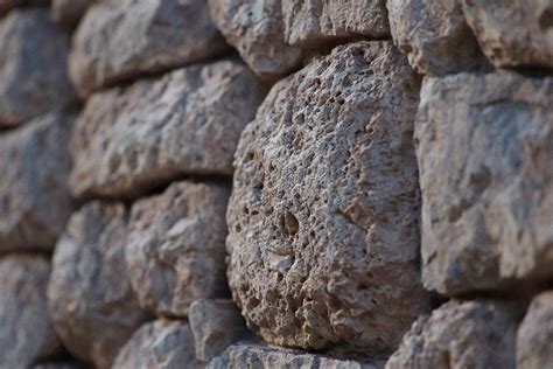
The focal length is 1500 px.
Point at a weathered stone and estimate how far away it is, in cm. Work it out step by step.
Position in the image: (331, 206)
Endpoints: (317, 348), (350, 44)
Size in pixels = √((350 − 317)² + (348 − 44)²) = 306 px
True size ≈ 35.0 cm
Depth = focal length × true size / size in pixels = 1500 × 35.0 / 306 = 171.6 cm
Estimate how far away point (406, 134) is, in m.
1.670
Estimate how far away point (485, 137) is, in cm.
151.5
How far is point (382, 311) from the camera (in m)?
1.667
